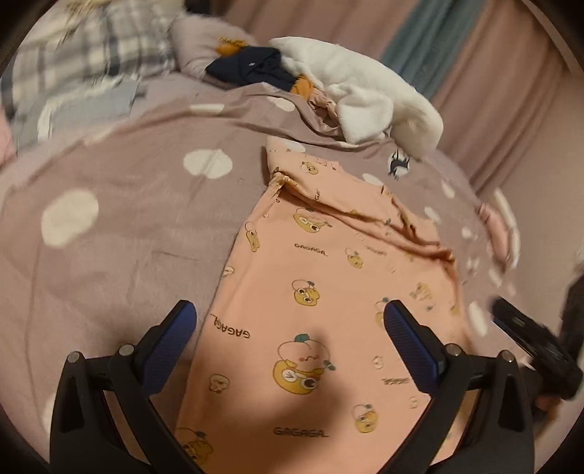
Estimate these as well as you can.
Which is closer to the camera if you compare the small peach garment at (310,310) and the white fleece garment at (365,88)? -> The small peach garment
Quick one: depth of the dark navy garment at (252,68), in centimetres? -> 44.3 centimetres
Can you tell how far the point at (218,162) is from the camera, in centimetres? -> 24.3 centimetres
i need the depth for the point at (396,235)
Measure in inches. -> 10.6 inches
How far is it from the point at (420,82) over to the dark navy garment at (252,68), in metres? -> 1.005 metres
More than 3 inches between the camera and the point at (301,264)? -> Yes
